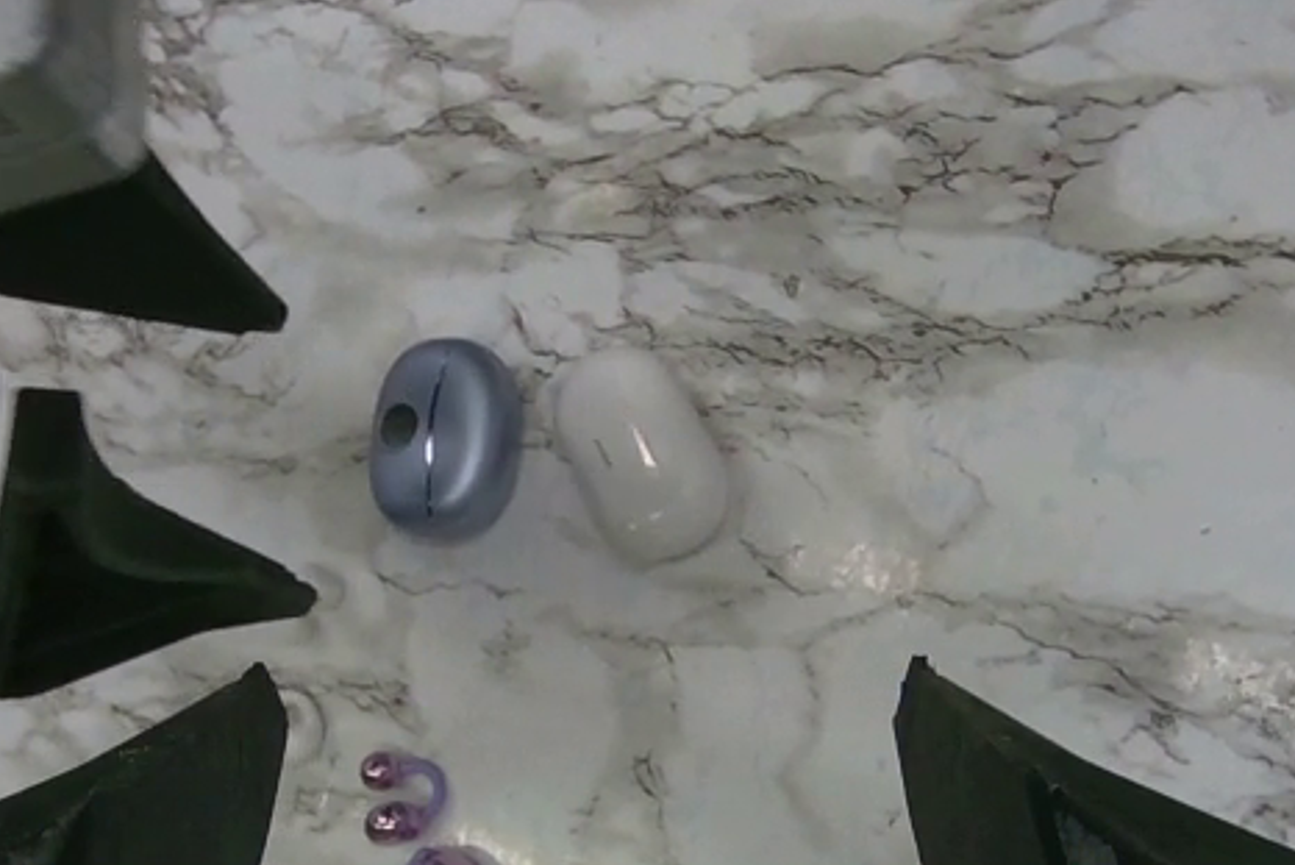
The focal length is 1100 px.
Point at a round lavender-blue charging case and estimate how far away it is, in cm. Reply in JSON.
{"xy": [446, 438], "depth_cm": 33.1}
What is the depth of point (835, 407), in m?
0.316
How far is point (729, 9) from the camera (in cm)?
35.3
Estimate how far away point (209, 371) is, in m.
0.406
